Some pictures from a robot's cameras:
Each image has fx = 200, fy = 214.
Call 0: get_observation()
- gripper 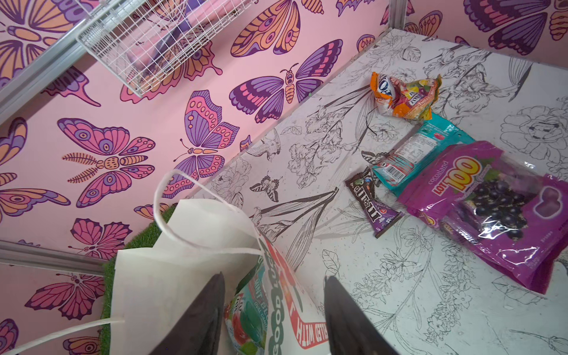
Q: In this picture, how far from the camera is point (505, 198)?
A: Roughly 26.0 centimetres from the viewpoint.
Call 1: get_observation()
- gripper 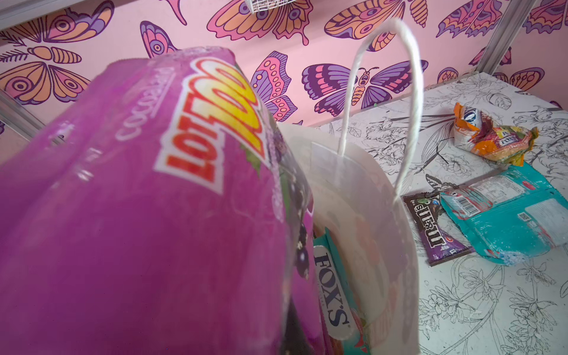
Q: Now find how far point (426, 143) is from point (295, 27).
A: I get 39.8 centimetres.
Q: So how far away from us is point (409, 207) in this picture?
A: 37.8 centimetres or so.
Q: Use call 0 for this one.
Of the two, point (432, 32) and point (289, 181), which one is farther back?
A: Point (432, 32) lies farther out.
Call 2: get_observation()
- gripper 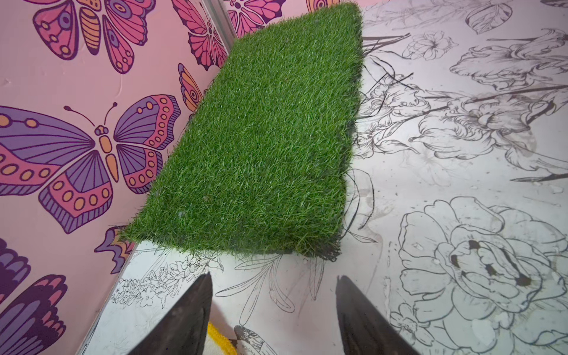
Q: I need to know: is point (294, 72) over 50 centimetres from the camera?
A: no
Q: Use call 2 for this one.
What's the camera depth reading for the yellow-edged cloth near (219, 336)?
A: About 17.1 centimetres.
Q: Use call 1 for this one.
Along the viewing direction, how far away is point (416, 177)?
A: Estimated at 42.5 centimetres.
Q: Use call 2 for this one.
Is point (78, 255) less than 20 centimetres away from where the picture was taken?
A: no
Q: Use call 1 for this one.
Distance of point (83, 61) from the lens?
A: Approximately 39.3 centimetres.
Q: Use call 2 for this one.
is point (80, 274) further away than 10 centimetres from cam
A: yes
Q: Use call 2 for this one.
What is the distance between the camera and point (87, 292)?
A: It's roughly 27.6 centimetres from the lens.
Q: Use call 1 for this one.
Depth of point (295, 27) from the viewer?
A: That's 44.0 centimetres.
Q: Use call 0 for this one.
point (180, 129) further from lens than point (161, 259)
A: yes
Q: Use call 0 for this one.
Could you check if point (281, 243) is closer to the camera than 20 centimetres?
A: no
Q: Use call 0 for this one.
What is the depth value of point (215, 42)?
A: Around 44.7 centimetres.
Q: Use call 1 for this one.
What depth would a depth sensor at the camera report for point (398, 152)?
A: About 47.7 centimetres from the camera.
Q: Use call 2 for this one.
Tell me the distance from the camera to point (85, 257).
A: It's 27.1 centimetres away.
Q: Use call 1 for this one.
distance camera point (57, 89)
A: Estimated at 41.5 centimetres.
